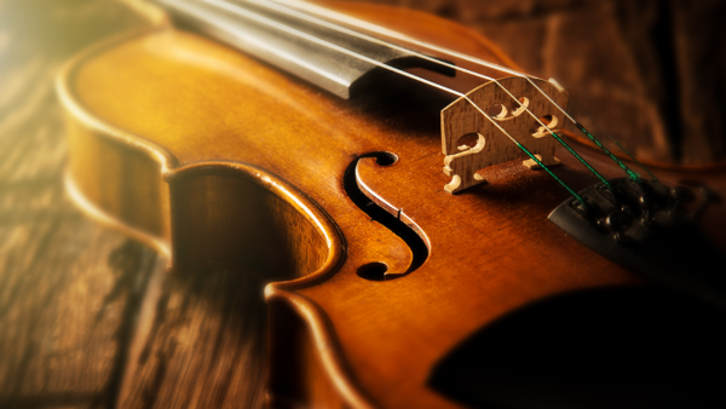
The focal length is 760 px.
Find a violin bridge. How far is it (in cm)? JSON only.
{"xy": [491, 136], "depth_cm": 21.5}
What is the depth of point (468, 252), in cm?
19.5
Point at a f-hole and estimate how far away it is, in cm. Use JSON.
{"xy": [384, 220], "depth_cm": 21.5}
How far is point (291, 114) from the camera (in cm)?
26.8
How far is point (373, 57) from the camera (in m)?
0.264
